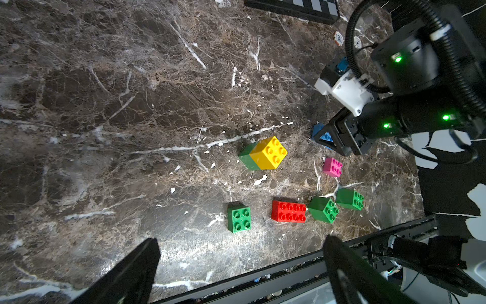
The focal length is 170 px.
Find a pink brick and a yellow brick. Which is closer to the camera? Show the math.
Pink brick: at (333, 167), depth ≈ 36.7 cm
Yellow brick: at (269, 152), depth ≈ 23.0 cm
Depths: 23.0 < 36.7
Answer: yellow brick
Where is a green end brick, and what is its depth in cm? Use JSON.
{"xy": [323, 208], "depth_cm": 32.0}
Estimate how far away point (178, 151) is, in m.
0.256
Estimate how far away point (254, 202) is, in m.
0.299
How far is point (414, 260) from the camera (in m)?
0.374
